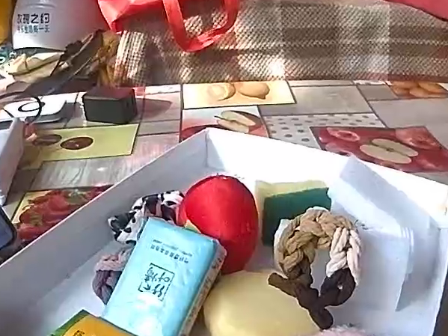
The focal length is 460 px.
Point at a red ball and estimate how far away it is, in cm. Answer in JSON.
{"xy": [218, 218], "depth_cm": 28.7}
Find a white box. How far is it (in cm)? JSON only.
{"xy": [54, 263], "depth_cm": 32.6}
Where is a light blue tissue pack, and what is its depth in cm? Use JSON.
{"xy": [162, 281], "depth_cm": 26.3}
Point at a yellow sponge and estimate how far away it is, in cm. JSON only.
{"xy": [256, 319], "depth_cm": 25.4}
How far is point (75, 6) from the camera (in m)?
0.842
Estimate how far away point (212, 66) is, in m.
0.795
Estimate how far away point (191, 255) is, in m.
0.262
